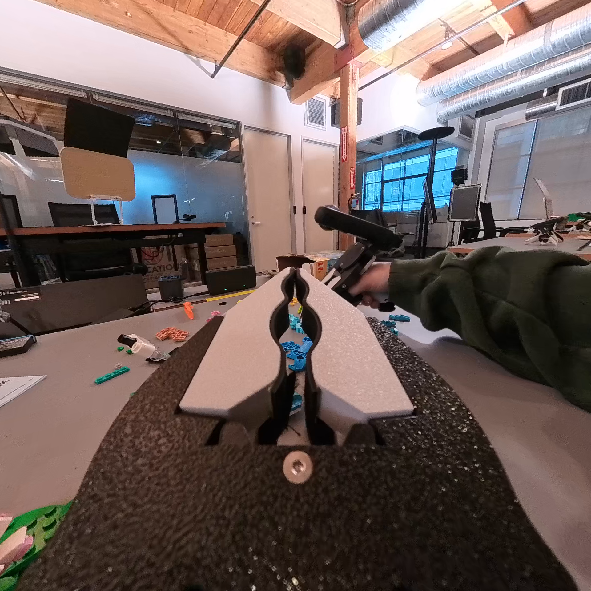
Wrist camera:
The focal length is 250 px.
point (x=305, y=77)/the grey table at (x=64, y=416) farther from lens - Point (x=305, y=77)
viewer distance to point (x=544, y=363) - 23.0 cm
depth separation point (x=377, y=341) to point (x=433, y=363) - 19.9 cm
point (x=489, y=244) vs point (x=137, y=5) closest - Point (x=489, y=244)
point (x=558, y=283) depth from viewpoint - 23.5 cm
